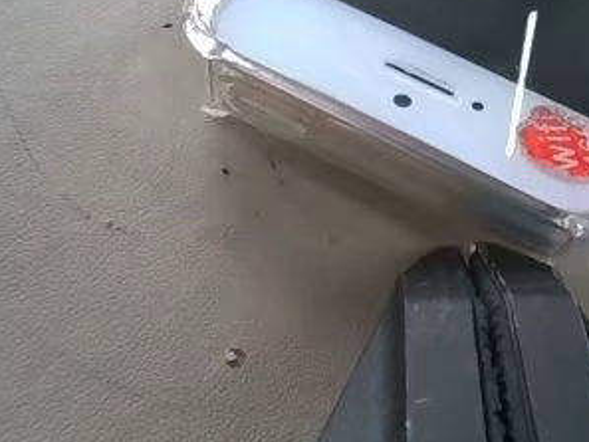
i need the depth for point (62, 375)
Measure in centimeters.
Around 9.3 centimeters.
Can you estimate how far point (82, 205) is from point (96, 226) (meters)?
Around 0.004 meters.
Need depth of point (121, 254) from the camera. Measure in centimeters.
Around 10.2 centimeters.
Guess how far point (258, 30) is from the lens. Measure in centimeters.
Around 9.9 centimeters.
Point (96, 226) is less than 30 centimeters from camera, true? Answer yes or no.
Yes.
